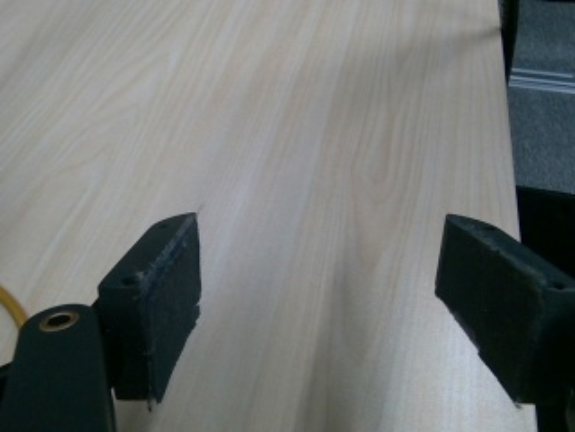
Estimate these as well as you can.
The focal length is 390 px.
Depth-wise, the point at (x=105, y=326) or the point at (x=250, y=229): which comes first? the point at (x=105, y=326)
Depth-wise, the point at (x=322, y=393) or the point at (x=495, y=195): which comes first? the point at (x=322, y=393)
Depth-wise, the point at (x=390, y=67) or the point at (x=360, y=148): which comes first? the point at (x=360, y=148)
How long would a straight line from the point at (x=360, y=148) to the point at (x=390, y=67) be? Round it. Spell it out. eight centimetres
